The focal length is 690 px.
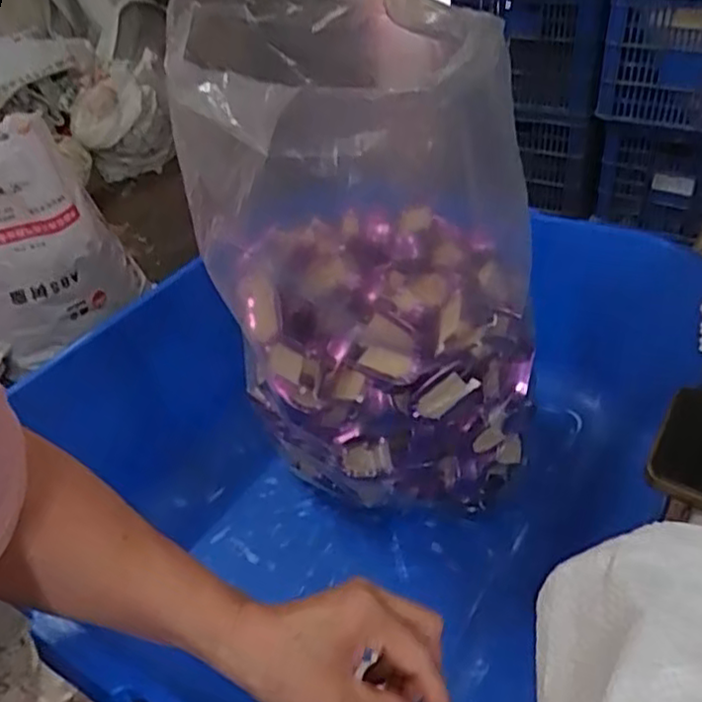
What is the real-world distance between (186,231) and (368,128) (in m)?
1.95

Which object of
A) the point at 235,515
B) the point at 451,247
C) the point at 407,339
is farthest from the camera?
the point at 235,515

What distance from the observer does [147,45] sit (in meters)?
2.39

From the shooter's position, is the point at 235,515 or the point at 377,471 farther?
the point at 235,515

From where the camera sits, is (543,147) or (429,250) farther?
(543,147)

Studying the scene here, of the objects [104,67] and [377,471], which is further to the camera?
[104,67]

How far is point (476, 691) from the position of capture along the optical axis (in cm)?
52.1

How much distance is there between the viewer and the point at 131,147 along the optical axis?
2319mm

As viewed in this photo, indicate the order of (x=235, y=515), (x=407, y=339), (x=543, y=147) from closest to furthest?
(x=407, y=339)
(x=235, y=515)
(x=543, y=147)

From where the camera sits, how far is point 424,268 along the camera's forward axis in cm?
59.2

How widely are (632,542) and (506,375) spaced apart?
275 mm

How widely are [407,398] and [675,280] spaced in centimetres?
37.7

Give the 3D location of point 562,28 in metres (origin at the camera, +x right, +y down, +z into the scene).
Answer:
(0.524, -0.802, 1.669)

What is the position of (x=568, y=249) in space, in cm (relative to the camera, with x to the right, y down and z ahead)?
(23.9, -11.2, 74.9)

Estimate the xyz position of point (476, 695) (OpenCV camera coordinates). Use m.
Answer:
(0.093, 0.256, 0.517)

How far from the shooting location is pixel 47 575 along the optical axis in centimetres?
35.7

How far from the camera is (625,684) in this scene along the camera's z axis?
0.883 ft

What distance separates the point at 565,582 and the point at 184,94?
35.3 centimetres

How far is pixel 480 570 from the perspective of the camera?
0.61 m

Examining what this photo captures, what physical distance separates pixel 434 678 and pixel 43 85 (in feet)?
8.54

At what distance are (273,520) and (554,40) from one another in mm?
1573

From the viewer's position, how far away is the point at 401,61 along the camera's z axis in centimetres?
52.8

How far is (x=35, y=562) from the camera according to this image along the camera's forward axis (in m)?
0.35
